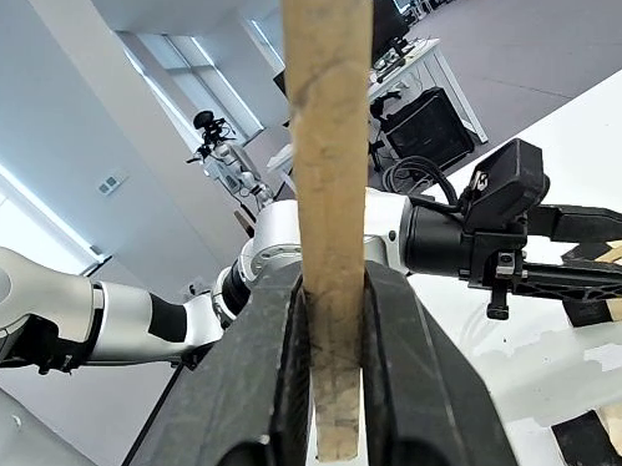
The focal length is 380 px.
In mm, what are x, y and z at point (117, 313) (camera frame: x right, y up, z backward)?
(-158, -66, -321)

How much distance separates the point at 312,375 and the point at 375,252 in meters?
0.18

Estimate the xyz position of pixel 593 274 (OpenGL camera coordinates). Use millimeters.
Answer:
(174, -26, -222)

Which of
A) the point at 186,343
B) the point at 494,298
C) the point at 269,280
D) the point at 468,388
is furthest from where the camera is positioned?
the point at 186,343

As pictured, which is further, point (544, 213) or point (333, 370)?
point (544, 213)

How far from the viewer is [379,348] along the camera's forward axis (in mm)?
65

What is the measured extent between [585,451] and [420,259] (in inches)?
5.45

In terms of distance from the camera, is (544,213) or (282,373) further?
(544,213)

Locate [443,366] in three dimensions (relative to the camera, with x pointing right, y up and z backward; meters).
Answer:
(0.021, -0.021, -0.058)

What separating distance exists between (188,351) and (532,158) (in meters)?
0.33

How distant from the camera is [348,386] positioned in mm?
89

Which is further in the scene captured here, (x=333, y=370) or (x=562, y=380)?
(x=562, y=380)

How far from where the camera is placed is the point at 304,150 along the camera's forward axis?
69mm

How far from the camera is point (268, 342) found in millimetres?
66

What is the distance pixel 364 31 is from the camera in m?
0.06

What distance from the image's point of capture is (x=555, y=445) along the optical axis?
21.9cm

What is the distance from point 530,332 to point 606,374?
0.07 m

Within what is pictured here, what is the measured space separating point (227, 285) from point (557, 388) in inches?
10.57

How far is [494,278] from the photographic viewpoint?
0.24 metres

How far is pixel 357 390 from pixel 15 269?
288 millimetres

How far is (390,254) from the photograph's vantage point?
0.26m

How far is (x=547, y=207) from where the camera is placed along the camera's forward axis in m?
0.25

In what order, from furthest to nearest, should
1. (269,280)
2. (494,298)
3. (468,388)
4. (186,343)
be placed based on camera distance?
(186,343) → (494,298) → (269,280) → (468,388)
